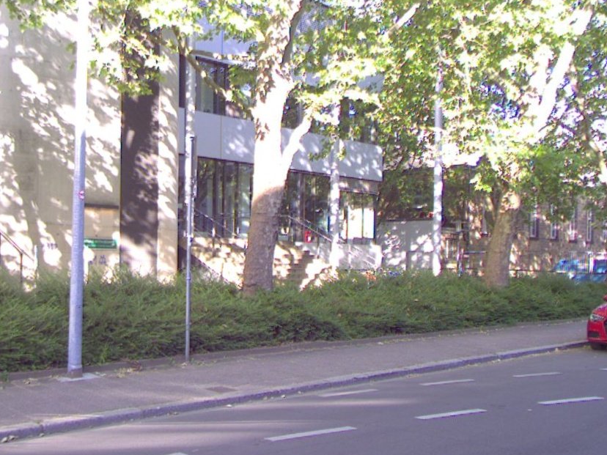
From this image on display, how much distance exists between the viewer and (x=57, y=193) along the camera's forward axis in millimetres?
17852

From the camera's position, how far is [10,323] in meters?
8.91

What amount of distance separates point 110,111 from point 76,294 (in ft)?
36.9

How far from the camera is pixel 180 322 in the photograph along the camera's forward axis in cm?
1057

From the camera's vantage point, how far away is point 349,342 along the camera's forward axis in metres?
13.6

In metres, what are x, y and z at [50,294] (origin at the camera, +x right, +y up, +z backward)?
(-3.83, -0.97, -10.61)

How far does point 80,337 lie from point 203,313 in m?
2.65

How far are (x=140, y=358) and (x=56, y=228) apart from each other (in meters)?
9.10

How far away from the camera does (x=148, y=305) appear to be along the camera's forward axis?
10.9 meters

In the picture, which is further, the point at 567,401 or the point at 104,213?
the point at 104,213

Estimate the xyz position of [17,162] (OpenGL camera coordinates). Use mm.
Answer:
(-7002, 1587, -17065)

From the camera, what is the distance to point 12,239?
16930 mm

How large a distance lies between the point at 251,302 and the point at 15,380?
191 inches

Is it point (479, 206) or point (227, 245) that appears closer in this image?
point (227, 245)

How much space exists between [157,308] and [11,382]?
301 cm

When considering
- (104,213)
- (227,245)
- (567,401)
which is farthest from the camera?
(227,245)

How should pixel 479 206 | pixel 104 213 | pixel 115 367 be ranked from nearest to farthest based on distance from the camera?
pixel 115 367 < pixel 104 213 < pixel 479 206

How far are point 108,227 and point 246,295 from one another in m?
7.76

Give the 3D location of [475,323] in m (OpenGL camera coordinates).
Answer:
(3.78, -2.09, -17.34)

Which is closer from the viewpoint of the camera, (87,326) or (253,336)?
(87,326)

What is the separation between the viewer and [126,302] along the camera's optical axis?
35.4ft

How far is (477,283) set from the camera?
19.8 m

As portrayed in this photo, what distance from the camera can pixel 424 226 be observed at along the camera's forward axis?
46.5 meters
